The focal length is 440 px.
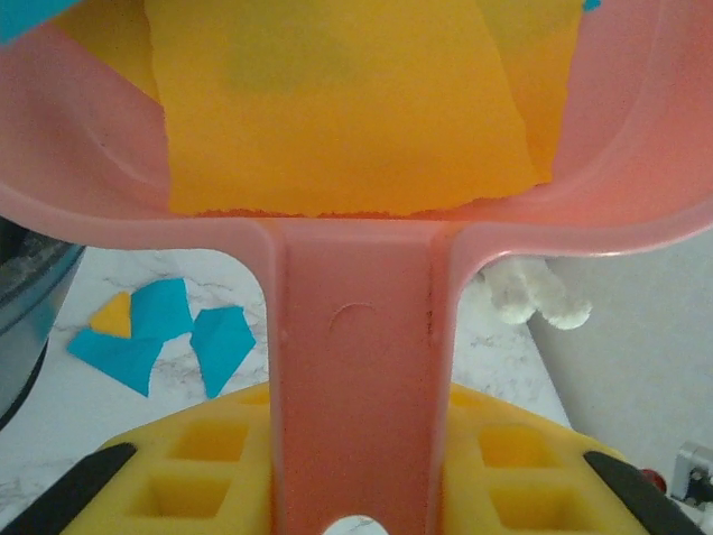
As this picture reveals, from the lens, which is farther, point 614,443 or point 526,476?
point 614,443

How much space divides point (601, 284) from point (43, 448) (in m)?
0.815

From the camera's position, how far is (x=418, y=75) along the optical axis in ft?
0.268

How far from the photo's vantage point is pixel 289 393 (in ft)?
0.217

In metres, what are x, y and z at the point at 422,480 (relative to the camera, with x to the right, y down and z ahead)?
(0.010, 0.034, 0.069)

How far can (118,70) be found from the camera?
0.277ft

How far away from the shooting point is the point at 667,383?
2.347ft

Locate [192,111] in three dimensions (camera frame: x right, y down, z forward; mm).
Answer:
(-32, -30, 85)

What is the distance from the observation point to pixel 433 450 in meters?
0.067

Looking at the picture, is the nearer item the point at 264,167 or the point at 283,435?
the point at 283,435

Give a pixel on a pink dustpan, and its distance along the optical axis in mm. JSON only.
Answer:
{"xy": [357, 357], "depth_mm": 66}

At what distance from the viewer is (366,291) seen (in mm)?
64

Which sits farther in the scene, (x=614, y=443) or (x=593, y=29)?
(x=614, y=443)

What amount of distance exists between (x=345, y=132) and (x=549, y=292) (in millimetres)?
744

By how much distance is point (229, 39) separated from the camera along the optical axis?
8.1 cm

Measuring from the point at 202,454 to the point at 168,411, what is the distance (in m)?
0.349

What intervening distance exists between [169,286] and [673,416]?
79.0cm

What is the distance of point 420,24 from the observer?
0.080 metres
